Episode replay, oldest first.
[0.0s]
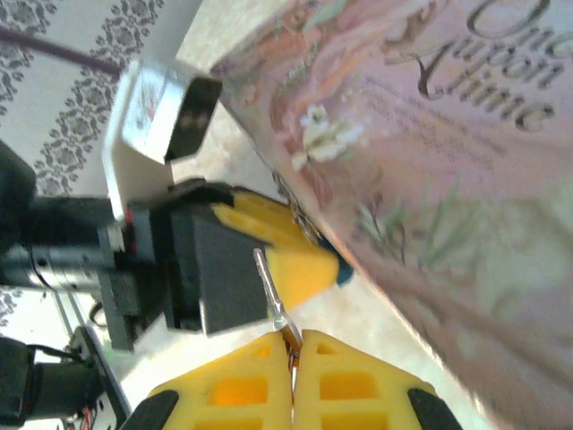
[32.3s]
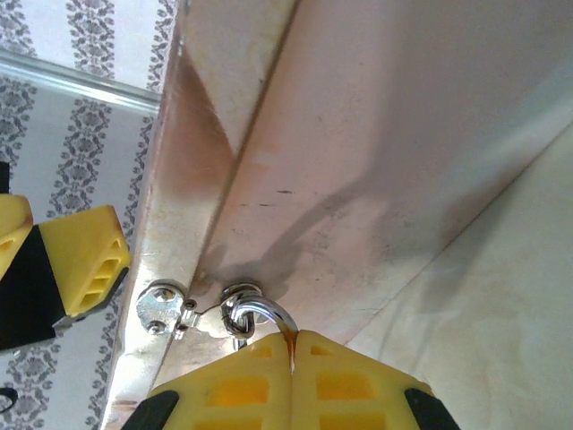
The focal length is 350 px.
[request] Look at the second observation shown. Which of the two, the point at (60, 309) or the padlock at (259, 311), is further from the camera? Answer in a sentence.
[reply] Comparing the padlock at (259, 311) and the point at (60, 309), the more distant object is the point at (60, 309).
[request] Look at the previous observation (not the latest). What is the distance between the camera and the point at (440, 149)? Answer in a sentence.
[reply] The range from the camera to the point at (440, 149) is 4.9 inches.
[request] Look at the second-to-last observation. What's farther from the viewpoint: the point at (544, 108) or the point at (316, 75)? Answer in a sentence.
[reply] Measured from the camera, the farther of the point at (544, 108) and the point at (316, 75) is the point at (316, 75).
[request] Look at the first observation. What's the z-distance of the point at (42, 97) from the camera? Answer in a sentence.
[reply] In camera coordinates, the point at (42, 97) has a depth of 22.8 inches.
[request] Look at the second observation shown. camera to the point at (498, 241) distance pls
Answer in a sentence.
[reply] From the lens, the point at (498, 241) is about 3.6 inches away.
